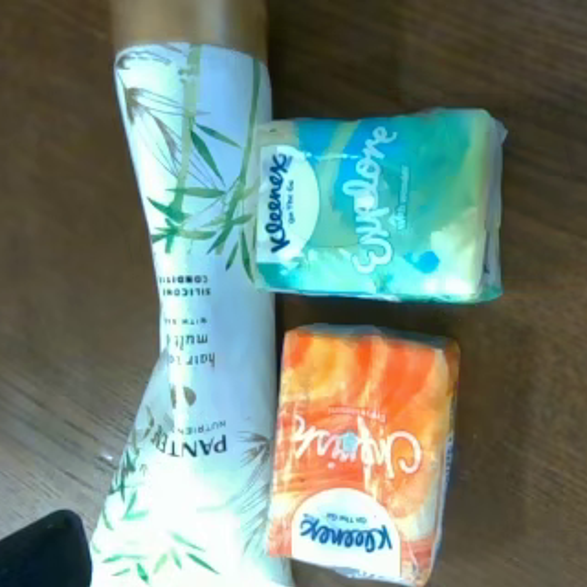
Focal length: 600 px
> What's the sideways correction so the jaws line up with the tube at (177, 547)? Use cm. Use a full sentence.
The left/right gap between the gripper fingers and the tube at (177, 547) measures 6.6 cm left.
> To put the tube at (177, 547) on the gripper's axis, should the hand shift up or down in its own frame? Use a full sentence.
To aim directly at the tube at (177, 547), the end effector must shift, in its own frame, down.
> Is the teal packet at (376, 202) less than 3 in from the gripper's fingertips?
No
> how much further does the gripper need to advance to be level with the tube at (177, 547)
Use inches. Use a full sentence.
The tube at (177, 547) lies ahead of the gripper tips, along the gripper axis, by 2.9 in.
